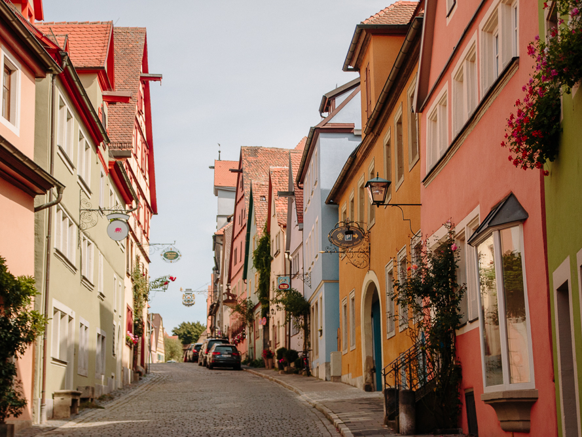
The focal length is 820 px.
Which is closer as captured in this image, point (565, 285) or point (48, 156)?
point (565, 285)

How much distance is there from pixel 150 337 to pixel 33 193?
32.8 meters

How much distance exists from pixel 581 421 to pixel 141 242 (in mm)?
31102

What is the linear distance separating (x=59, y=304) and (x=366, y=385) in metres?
8.52

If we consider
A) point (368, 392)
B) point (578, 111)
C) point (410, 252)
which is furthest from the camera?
point (368, 392)

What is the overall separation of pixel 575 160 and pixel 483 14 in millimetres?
4482

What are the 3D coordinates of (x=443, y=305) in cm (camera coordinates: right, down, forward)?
(238, 136, 1277)

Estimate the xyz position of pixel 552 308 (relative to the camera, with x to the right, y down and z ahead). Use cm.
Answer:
(280, 97, 875)

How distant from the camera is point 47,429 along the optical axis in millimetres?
15205

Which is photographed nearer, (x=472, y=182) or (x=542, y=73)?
(x=542, y=73)

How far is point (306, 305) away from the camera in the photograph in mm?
33307

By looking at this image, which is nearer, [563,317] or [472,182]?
[563,317]

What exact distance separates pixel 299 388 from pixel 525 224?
15839 mm

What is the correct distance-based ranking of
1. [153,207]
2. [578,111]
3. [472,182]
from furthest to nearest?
[153,207]
[472,182]
[578,111]

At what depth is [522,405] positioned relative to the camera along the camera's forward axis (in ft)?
31.1

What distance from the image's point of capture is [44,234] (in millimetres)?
16767

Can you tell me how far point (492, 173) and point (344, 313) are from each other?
53.6 feet

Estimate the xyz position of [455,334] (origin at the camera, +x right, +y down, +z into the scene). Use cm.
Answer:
(262, 184, 1296)

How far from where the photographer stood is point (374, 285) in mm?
21958

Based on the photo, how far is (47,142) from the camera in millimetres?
17001

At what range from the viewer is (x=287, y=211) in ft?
131

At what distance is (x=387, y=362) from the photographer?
63.1ft

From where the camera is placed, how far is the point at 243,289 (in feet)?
184
